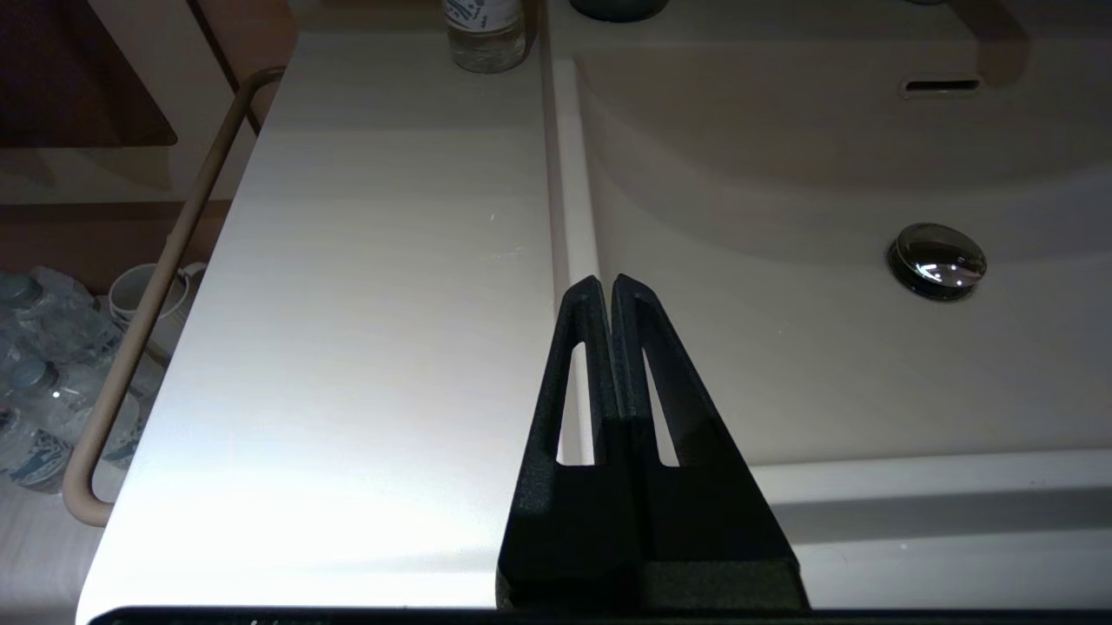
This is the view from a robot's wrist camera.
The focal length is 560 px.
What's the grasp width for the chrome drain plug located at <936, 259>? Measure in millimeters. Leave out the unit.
66
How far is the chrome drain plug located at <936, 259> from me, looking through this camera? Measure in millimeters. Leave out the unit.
429
